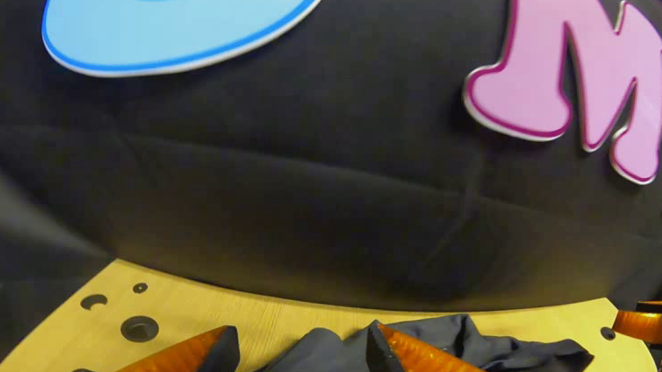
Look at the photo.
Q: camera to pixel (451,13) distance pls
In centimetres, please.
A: It's 16.6 centimetres away.
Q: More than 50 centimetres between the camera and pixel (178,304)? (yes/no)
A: no
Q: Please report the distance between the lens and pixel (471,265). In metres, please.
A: It's about 0.305 metres away.
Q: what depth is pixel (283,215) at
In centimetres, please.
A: 27.2 centimetres, roughly.
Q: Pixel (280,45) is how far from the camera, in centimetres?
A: It's about 18.4 centimetres away.
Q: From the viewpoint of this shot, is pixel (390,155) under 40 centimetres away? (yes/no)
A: yes
